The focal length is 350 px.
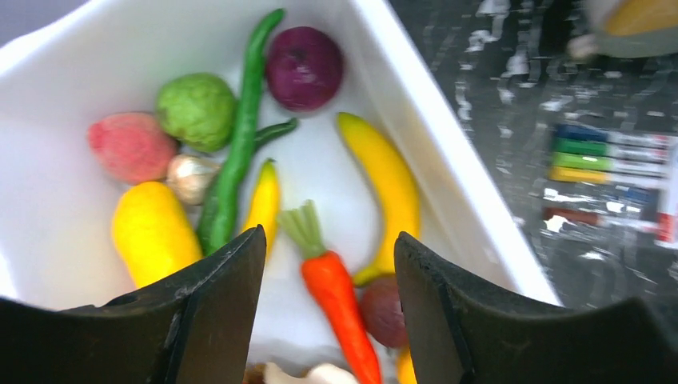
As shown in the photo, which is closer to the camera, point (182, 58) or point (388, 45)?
point (388, 45)

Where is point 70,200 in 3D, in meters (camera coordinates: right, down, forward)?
(-0.230, 0.004, 0.299)

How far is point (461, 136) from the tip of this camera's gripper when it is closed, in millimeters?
92

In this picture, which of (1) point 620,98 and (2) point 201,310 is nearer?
(2) point 201,310

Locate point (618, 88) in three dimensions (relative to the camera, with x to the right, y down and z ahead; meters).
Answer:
(0.251, -0.094, 0.300)

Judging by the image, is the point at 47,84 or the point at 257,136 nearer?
the point at 47,84

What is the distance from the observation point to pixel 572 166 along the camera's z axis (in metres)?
0.297

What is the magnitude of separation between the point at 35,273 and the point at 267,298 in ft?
0.601

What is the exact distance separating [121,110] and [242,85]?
115 millimetres

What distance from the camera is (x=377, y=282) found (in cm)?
29.4

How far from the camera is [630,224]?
287mm

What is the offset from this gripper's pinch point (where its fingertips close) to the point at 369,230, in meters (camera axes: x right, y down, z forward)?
(0.037, 0.014, 0.179)

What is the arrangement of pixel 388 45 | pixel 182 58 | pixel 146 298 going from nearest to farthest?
pixel 146 298 < pixel 388 45 < pixel 182 58

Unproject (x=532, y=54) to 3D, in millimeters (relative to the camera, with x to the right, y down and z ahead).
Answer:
(182, -128, 312)

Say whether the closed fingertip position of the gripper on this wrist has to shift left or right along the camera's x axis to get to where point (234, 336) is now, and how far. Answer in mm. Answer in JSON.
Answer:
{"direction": "left", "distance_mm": 29}

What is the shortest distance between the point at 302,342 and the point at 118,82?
0.926 feet

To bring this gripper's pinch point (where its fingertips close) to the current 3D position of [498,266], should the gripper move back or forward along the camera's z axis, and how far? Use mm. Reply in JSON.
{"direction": "forward", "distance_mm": 39}

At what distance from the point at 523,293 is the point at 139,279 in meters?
0.279

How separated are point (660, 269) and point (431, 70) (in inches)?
10.35

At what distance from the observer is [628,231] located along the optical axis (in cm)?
28.8

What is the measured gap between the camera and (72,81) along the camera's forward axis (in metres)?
0.260

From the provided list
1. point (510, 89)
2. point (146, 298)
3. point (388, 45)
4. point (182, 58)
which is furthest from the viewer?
point (510, 89)

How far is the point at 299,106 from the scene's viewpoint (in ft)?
1.011

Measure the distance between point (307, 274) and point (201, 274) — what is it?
0.705ft

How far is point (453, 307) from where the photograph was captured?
0.246 ft

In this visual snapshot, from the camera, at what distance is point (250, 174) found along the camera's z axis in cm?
34.4

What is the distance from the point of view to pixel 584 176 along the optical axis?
0.295m
